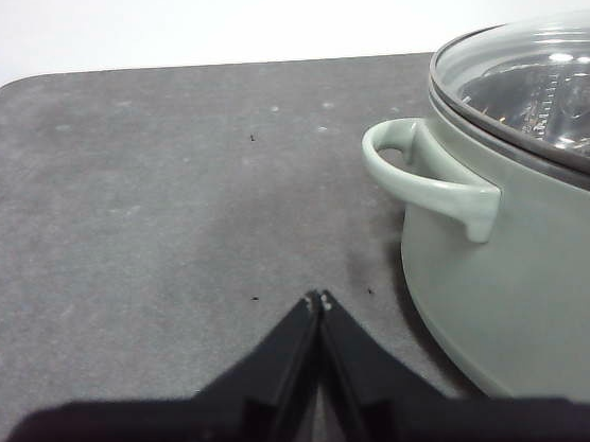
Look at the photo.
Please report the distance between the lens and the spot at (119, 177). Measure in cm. Estimated at 44.2 cm.
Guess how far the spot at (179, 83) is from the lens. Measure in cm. It's roughly 65.7 cm from the lens.
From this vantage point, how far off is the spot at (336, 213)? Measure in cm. Depth: 37.9 cm.
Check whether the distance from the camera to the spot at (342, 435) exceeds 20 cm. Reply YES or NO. NO
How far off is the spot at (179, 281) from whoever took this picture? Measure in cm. Depth: 32.1 cm.
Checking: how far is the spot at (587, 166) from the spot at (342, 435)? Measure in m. Around 0.115 m, point to point.
